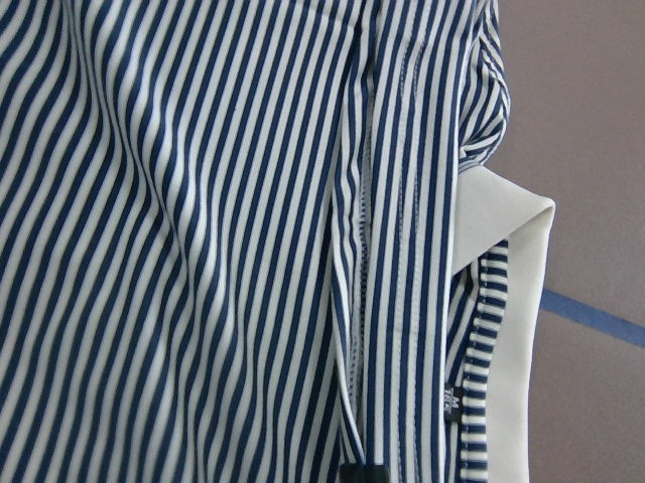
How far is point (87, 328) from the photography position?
0.513 feet

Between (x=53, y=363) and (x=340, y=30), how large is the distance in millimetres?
172

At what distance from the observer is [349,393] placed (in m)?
0.170

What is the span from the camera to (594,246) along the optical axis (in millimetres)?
232

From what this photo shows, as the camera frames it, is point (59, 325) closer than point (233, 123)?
Yes

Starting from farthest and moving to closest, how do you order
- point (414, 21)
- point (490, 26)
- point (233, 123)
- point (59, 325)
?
point (490, 26), point (414, 21), point (233, 123), point (59, 325)

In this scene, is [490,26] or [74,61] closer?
[74,61]

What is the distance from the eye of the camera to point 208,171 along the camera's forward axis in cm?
17.6

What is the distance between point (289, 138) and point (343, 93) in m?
0.033

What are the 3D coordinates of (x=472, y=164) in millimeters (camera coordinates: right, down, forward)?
(64, -32, 200)

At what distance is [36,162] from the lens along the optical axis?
0.537 ft

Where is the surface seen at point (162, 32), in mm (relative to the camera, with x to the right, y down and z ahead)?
(-63, -81, 182)

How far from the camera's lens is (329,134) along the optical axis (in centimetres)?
19.2

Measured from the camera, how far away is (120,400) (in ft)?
0.507

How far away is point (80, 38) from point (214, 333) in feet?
0.385

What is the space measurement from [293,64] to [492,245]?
4.38 inches

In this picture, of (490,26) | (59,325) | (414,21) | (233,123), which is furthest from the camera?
(490,26)

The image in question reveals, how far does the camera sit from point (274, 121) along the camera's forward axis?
0.189 meters

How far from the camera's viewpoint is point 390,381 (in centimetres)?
17.0

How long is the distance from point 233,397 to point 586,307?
17.0cm

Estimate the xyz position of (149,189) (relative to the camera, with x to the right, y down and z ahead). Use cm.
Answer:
(-6.3, -1.8, 17.0)

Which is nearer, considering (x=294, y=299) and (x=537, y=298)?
(x=294, y=299)

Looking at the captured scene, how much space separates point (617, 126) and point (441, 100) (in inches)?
4.87
